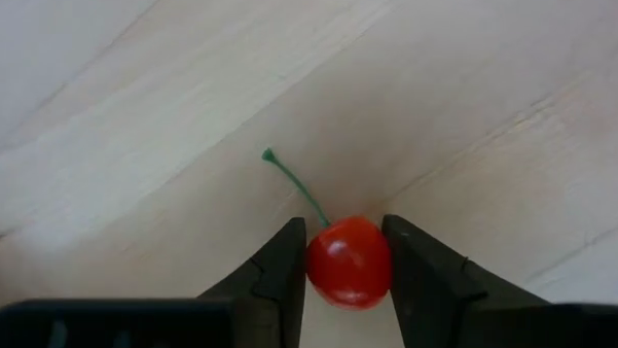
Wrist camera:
Pixel (558, 18) is how far from the camera?

89 millimetres

Find the real distance, not the image one, between pixel (421, 120) and pixel (29, 116).

125 millimetres

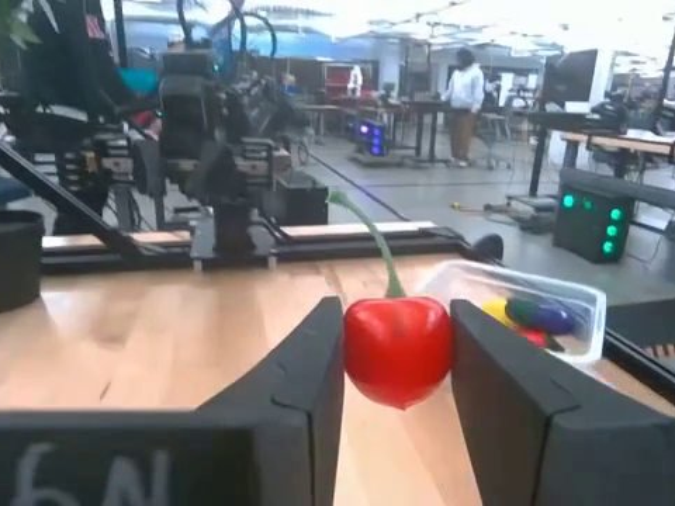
Pixel (218, 186) is how far from the camera?

491 millimetres

Find the real distance, not the image one, between pixel (326, 128) and pixel (218, 186).

5324 millimetres

